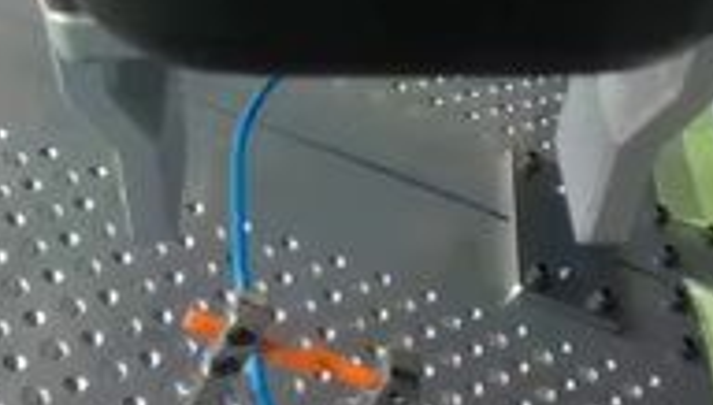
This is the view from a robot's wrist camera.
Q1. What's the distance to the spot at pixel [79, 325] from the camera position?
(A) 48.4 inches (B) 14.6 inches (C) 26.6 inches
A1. B

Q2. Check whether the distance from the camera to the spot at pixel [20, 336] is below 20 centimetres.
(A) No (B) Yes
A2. A

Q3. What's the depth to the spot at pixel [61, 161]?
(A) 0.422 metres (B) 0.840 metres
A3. A

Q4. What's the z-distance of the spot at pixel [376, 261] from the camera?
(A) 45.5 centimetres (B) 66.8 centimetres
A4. A

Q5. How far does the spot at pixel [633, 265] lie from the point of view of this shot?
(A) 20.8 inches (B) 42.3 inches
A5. A

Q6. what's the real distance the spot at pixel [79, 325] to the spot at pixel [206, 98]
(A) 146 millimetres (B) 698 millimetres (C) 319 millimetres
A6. A

